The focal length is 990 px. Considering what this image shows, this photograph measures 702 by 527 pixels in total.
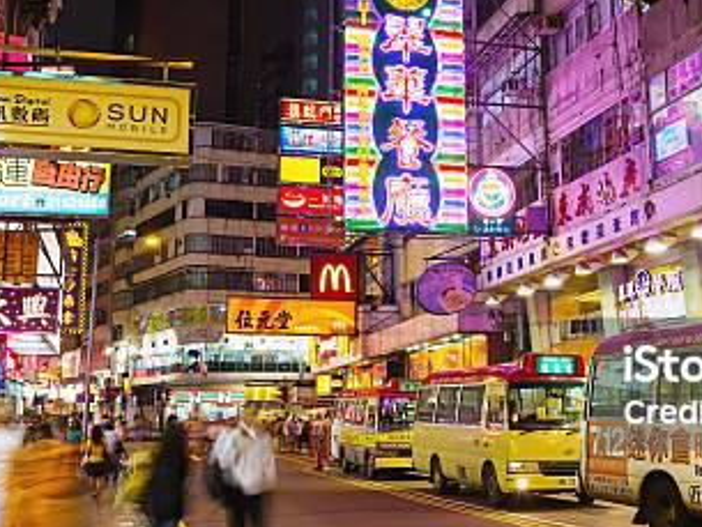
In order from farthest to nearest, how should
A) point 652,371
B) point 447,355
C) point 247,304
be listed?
1. point 247,304
2. point 447,355
3. point 652,371

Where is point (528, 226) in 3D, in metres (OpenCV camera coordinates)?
(5.20, -1.08, 28.67)

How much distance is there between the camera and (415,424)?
27314 mm

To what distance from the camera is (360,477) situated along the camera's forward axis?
33.1m

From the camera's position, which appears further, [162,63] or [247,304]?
[247,304]

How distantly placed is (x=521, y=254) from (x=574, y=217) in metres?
3.33

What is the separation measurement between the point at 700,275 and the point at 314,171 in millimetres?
18417

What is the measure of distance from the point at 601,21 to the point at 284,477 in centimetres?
1760

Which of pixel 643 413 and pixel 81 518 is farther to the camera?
pixel 643 413

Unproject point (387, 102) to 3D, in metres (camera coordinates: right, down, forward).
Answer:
(0.93, -4.01, 24.61)

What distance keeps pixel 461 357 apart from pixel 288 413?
26.8 m

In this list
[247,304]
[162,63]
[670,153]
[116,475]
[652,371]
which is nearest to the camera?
[162,63]

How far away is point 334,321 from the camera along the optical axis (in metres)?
48.9

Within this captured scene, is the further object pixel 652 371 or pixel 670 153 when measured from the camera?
pixel 670 153

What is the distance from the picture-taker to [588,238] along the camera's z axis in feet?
84.9

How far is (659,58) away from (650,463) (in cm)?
1242

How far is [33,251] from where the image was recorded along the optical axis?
27.7 meters

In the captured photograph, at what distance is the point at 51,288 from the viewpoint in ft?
117

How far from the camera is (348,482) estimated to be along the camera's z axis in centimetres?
3061

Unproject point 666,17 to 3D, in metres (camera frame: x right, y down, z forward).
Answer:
(7.59, -5.94, 23.03)

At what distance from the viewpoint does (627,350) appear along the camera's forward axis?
1546 cm

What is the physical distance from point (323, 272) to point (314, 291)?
2.98ft

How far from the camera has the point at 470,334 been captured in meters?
35.5
